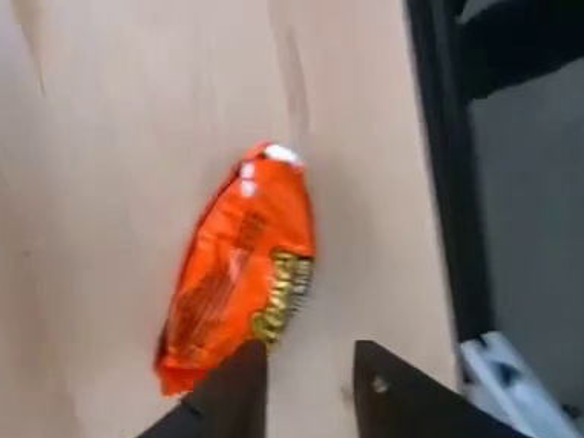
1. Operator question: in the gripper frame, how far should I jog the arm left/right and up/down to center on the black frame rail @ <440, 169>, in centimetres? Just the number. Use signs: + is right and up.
(5.2, 3.2)
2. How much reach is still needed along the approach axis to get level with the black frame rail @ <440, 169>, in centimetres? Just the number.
8.8
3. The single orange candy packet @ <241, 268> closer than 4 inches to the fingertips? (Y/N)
Y
